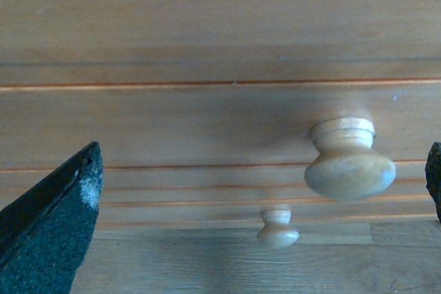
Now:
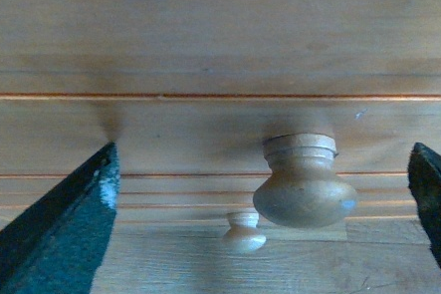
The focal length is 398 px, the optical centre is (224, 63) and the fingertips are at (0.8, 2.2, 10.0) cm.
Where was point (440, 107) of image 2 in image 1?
out of view
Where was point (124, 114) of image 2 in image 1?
[200, 100]
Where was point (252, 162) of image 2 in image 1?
[296, 150]
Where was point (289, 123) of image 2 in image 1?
[335, 106]
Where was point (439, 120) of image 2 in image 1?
out of view
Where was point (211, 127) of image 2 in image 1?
[269, 112]
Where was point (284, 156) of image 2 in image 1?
[331, 137]
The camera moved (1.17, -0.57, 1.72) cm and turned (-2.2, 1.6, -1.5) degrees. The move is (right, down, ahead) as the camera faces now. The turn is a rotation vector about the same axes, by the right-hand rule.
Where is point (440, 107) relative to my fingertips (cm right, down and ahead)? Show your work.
In image 1: out of view, so can't triangulate
Depth ~ 8.4 cm
Right of the camera = (x - centre x) * depth / focal length = (440 - 224) * 8.4 / 398 = 4.6 cm
Down from the camera = (y - centre y) * depth / focal length = (107 - 63) * 8.4 / 398 = 0.9 cm
Offset = (right, down, depth) - fingertips = (4.6, 0.9, 8.4) - (0.8, 2.2, 10.0) = (3.8, -1.3, -1.6) cm
Would the fingertips close on that exact spot? no
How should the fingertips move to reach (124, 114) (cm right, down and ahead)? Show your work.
In image 1: (200, 100)
Lens distortion: small
Corrected for the turn = (200, 100) rotated by (2.2, -1.6, 1.5) degrees = (188, 84)
Shift in x = 188 - 124 = 64 px
Pixels from centre = 188 - 224 = -36 px
Depth = (focal length * move right - pixels from centre * move ahead) / shift = (398 * 1.17 - (-36) * 1.72) / 64 = (465.66 - (-61.92)) / 64 = 527.58 / 64 = 8.2 cm
Right of the camera = (x - centre x) * depth / focal length = (124 - 224) * 8.2 / 398 = -2.1 cm
Down from the camera = (y - centre y) * depth / focal length = (114 - 63) * 8.2 / 398 = 1.1 cm
Offset = (right, down, depth) - fingertips = (-2.1, 1.1, 8.2) - (0.8, 2.2, 10.0) = (-2.9, -1.1, -1.8) cm
Would the fingertips close on that exact spot? no
